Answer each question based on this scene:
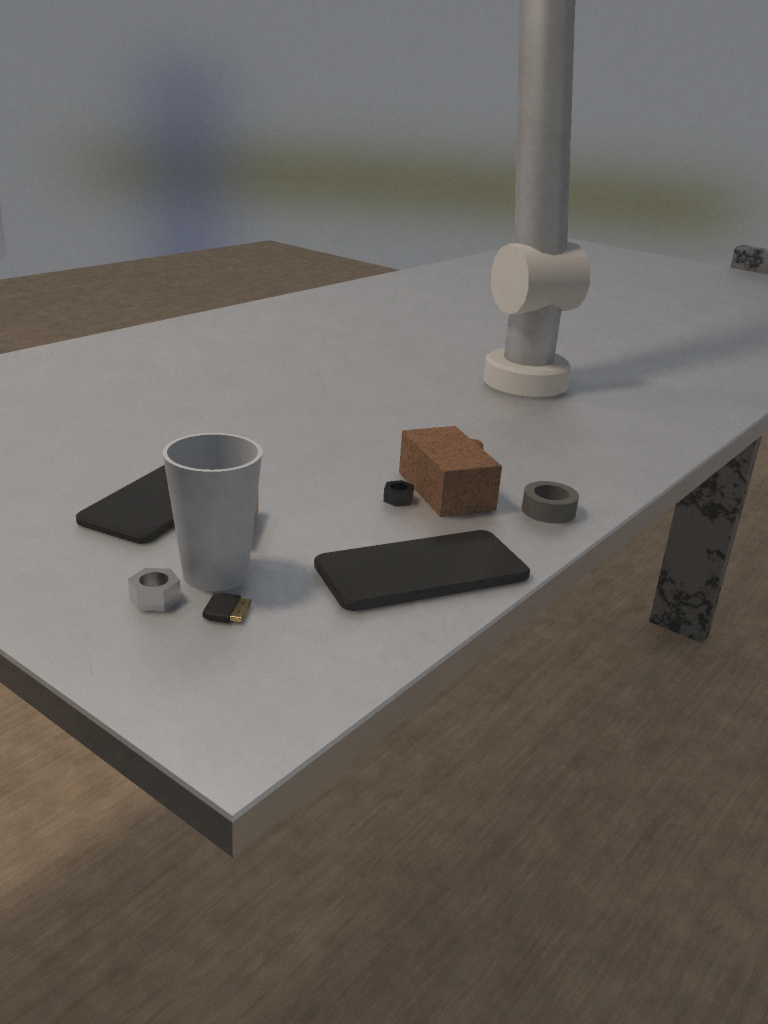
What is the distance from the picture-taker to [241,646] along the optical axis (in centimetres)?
62.0

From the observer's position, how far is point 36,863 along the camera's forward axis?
1.592 meters

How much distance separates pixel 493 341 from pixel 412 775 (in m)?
0.939

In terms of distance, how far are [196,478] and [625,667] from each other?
179.5 cm

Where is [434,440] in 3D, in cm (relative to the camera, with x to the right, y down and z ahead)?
(4.7, -6.7, 85.4)

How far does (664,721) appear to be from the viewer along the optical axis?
204.8cm

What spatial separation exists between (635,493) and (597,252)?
4.251 feet

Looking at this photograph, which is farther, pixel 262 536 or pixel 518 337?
pixel 518 337

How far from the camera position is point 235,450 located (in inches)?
27.03

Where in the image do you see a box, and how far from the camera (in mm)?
[450,470], 795 mm

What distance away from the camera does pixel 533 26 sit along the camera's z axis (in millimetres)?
999

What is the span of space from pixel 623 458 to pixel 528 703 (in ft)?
3.998

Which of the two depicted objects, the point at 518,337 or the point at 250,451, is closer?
the point at 250,451

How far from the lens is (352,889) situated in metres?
1.584

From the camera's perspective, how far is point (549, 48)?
3.282 feet

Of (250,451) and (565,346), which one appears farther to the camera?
(565,346)

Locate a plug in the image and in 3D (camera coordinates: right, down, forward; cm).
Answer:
[226, 608], at (-11.2, 6.9, 64.8)

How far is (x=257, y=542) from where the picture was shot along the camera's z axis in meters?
0.751

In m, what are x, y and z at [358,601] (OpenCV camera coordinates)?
(-0.019, 0.065, 0.665)
